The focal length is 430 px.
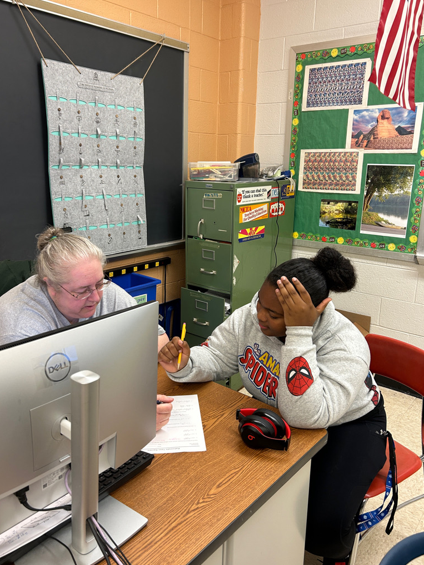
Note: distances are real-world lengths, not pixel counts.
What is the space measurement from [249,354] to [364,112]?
2.16 metres

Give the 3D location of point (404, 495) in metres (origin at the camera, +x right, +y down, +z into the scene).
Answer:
(0.87, 0.97, 1.98)

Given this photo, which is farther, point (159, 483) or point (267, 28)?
point (267, 28)

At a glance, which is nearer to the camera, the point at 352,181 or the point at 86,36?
the point at 86,36

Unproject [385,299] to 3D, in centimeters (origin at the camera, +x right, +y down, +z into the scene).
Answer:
(121, 12, 303)

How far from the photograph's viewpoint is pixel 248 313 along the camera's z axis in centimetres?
149

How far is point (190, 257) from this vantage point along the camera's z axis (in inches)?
118

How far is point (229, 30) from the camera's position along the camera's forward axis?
3.19 m

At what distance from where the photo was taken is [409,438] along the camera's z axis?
2.41 meters

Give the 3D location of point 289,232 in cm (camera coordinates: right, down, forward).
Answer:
(59, -38, 332)

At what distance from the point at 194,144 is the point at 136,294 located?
125 cm

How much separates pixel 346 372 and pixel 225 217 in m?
1.65

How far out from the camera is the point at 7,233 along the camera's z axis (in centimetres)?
217

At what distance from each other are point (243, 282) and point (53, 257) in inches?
66.2

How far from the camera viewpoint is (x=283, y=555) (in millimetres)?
1171

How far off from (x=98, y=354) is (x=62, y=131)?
1.87 metres

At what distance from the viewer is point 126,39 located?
2.54m

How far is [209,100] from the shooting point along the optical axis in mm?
3255

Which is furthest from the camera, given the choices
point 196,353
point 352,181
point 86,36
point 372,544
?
point 352,181

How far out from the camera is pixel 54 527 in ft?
2.71

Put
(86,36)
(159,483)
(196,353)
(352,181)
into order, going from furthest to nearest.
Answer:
(352,181)
(86,36)
(196,353)
(159,483)

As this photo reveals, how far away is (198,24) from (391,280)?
2227mm

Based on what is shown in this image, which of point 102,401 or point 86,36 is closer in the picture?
point 102,401
